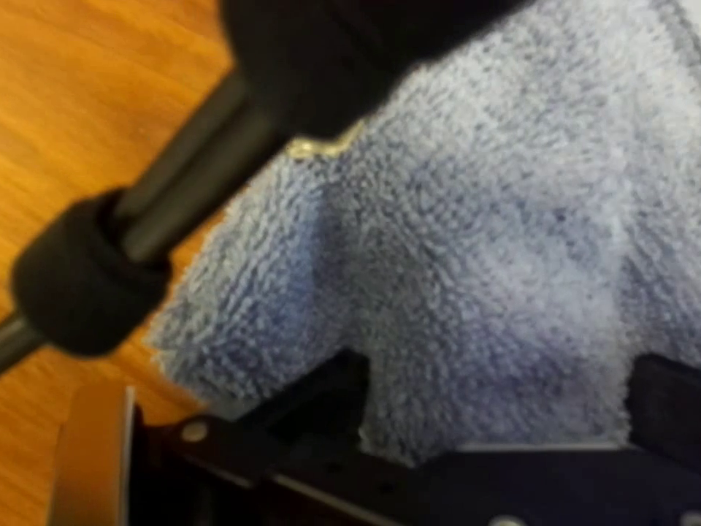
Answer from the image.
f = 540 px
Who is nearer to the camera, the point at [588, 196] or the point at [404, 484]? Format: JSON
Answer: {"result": "point at [404, 484]"}
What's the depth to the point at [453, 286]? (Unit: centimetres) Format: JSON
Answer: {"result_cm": 12.7}
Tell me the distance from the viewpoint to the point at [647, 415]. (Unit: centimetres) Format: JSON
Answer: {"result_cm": 12.1}
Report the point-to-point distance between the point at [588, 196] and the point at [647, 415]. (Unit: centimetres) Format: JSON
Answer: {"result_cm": 5.3}
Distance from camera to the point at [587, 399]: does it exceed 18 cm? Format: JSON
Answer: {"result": false}
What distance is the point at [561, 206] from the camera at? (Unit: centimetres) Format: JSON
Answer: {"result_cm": 12.7}
